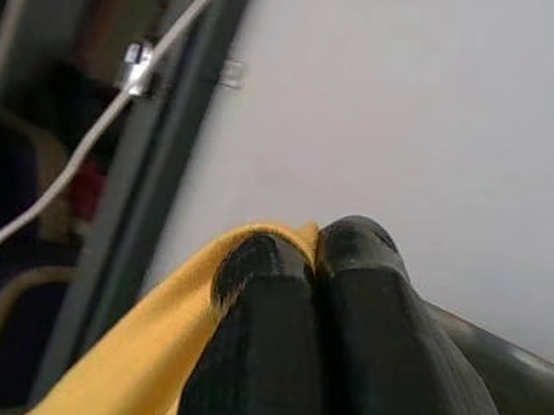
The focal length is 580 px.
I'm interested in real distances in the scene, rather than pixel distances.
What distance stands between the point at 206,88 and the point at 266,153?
12.2 cm

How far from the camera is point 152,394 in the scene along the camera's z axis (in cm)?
9.3

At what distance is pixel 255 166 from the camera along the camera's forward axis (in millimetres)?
704

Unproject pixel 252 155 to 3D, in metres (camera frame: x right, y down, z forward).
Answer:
(-0.031, -0.065, 0.709)

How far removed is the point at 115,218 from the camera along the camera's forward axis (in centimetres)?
75.8

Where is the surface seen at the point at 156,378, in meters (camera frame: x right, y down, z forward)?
(-0.020, 0.028, 0.093)

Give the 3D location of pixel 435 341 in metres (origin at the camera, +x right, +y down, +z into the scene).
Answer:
(0.018, 0.015, 0.065)

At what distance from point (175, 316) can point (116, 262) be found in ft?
2.307

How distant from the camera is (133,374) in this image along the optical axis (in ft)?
0.306

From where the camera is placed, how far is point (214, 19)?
703 millimetres

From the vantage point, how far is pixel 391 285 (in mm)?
73

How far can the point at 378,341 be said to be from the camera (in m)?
0.064

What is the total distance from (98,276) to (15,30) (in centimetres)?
55.3

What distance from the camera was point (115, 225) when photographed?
75.8 centimetres

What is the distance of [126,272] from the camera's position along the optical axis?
772 mm

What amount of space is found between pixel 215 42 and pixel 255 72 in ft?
0.207

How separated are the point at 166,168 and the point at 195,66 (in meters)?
0.135
